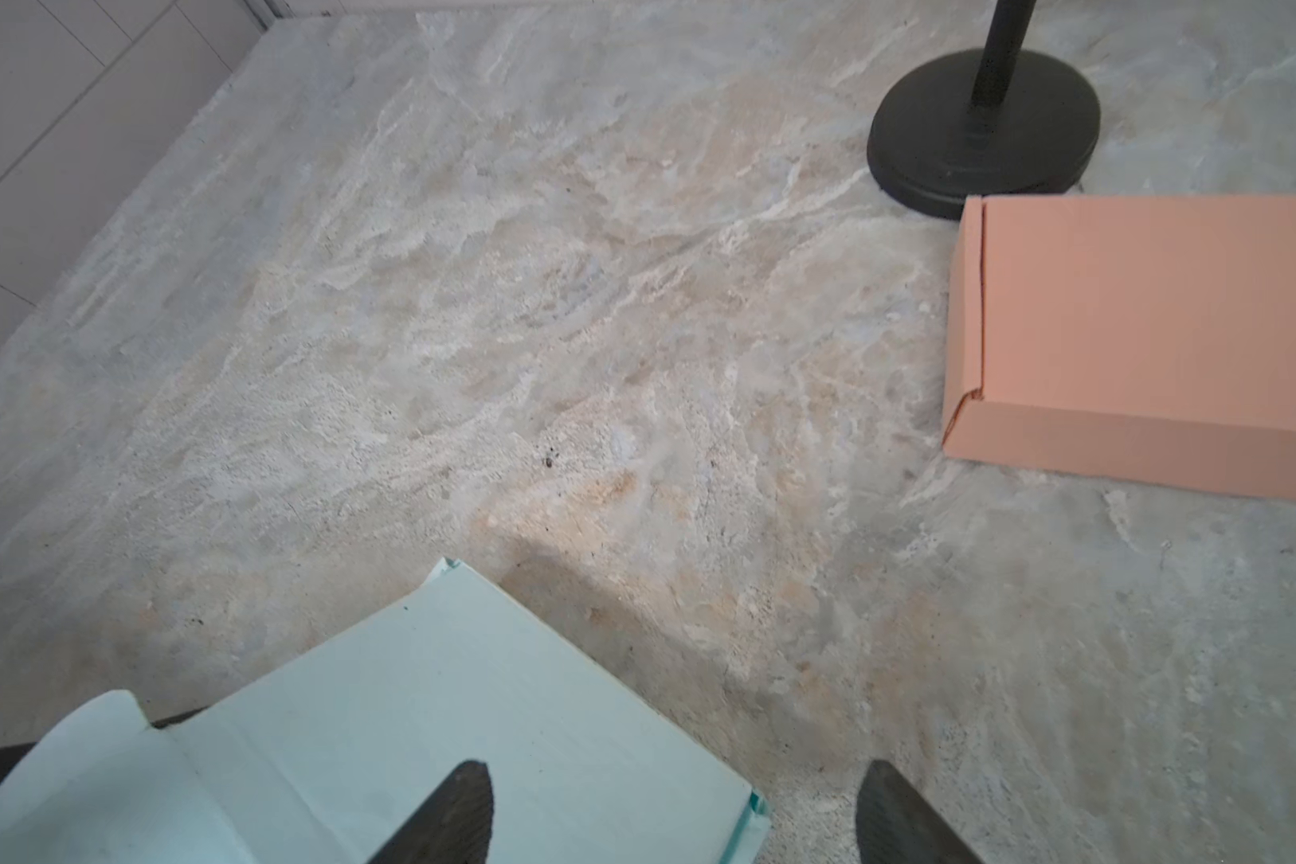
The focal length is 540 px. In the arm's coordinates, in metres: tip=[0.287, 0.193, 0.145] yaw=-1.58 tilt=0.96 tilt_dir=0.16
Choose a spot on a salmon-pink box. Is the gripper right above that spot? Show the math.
Salmon-pink box: at (1214, 344)
Spot straight below the gripper: (734, 785)
Offset right in the picture: about 0.188 m
Offset up in the picture: about 0.133 m
Picture right, in the arm's axes = (cos(yaw), sin(yaw)) = (cos(-1.58), sin(-1.58)) = (-0.009, -1.000)
Picture up, in the arm's axes = (-sin(yaw), cos(yaw)) = (1.000, -0.009)
Move = offset right * picture right + offset up * picture up = 0.188 * (-0.009, -1.000) + 0.133 * (1.000, -0.009) = (0.131, -0.189) m
Target = tip + move = (0.287, 0.193) + (0.131, -0.189) = (0.418, 0.004) m
Distance to move = sqrt(0.131^2 + (-0.189)^2) = 0.230 m
Lined up (within 0.02 m)? 0.230 >= 0.02, so no
